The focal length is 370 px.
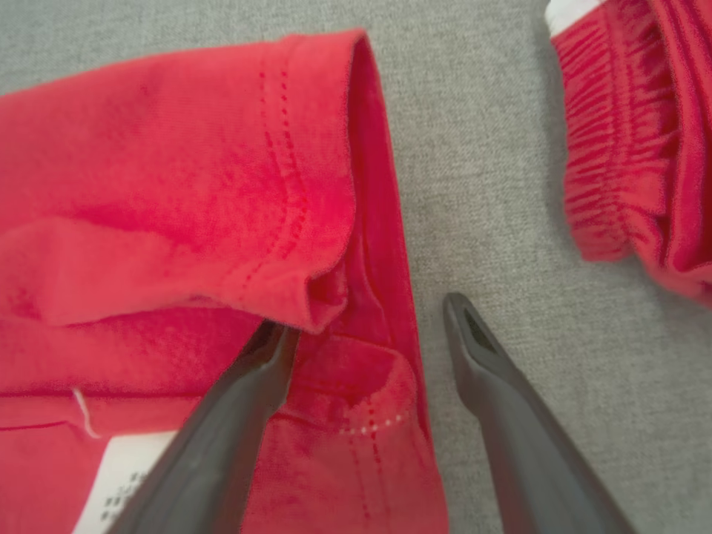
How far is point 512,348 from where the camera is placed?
89 millimetres

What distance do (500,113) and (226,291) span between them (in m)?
0.086

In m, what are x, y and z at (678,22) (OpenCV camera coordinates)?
(0.060, -0.046, 0.060)

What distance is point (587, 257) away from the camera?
0.081 meters

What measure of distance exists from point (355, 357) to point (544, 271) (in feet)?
0.173

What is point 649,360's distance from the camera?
84mm

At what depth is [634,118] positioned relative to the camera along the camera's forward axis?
0.220 ft

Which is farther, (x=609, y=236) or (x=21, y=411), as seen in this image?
(x=21, y=411)

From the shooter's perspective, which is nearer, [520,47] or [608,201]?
[608,201]

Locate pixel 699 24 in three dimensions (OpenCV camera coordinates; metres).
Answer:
(0.061, -0.044, 0.057)

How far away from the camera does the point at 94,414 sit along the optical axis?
0.093m

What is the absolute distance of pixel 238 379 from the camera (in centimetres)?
7.6

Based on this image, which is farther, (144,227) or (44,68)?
(44,68)

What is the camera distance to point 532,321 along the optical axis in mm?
89

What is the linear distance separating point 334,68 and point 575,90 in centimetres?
5.6

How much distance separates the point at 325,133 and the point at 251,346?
4.9 cm

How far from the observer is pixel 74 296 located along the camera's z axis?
0.090 metres

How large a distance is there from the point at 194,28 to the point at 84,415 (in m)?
0.122

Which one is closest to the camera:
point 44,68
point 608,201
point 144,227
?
point 608,201

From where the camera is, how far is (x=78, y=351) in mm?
98

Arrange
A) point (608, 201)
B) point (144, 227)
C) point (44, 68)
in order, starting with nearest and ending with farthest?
1. point (608, 201)
2. point (144, 227)
3. point (44, 68)

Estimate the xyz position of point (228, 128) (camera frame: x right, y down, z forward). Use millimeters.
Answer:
(-26, -29, 77)

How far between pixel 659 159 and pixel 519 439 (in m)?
0.058
